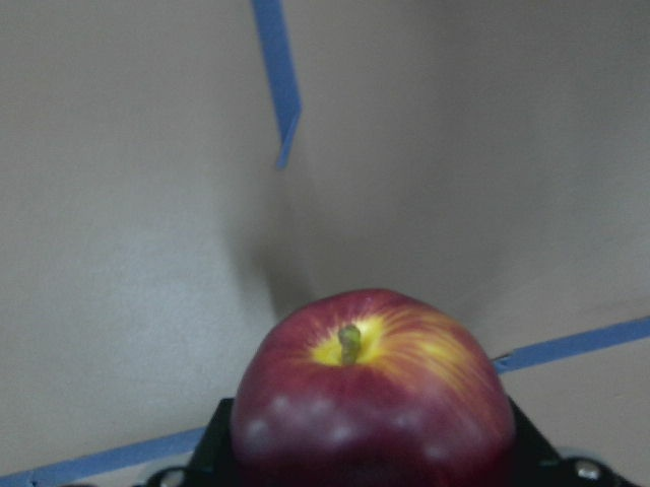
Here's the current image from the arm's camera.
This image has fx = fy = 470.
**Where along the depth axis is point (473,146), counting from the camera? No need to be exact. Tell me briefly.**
18 centimeters.

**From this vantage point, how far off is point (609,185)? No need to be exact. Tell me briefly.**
Looks like 18 centimeters.

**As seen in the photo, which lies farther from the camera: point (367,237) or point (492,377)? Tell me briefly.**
Point (367,237) is farther.

